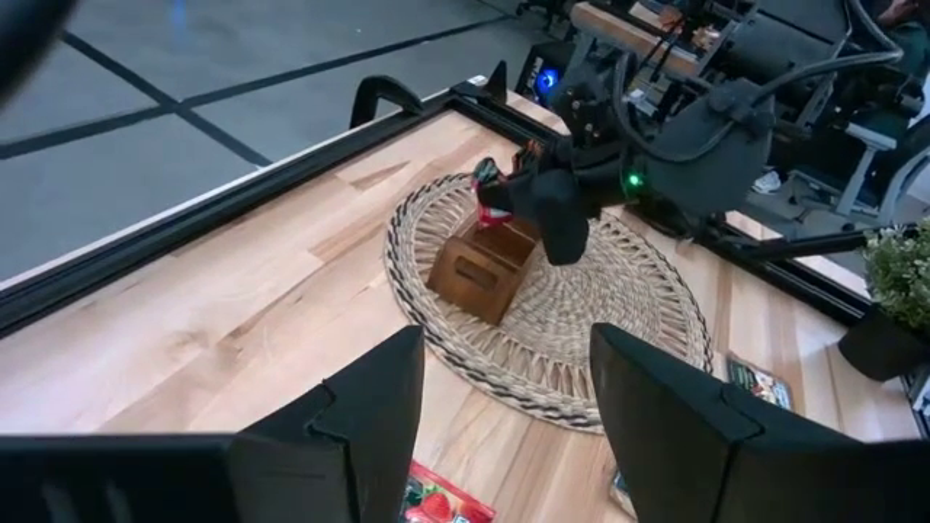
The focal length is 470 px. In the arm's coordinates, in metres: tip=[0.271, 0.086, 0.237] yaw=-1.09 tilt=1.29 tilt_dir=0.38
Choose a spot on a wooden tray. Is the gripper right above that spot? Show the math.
Wooden tray: at (484, 272)
Where the gripper would land: below the image
Error right in the image ~ 0.063 m
Error up in the image ~ 0.263 m
Image right, in the arm's axes = (cos(yaw), sin(yaw)) = (cos(-1.09), sin(-1.09)) = (0.462, -0.887)
Image up, in the arm's axes = (-sin(yaw), cos(yaw)) = (0.887, 0.462)
Move = error right * image right + error up * image up = 0.063 * (0.462, -0.887) + 0.263 * (0.887, 0.462) = (0.262, 0.066) m
Goal = tip + move = (0.271, 0.086) + (0.262, 0.066) = (0.533, 0.152) m
Length of the move = sqrt(0.262**2 + 0.066**2) = 0.270 m
Lined up (within 0.02 m)? 0.270 >= 0.02, so no
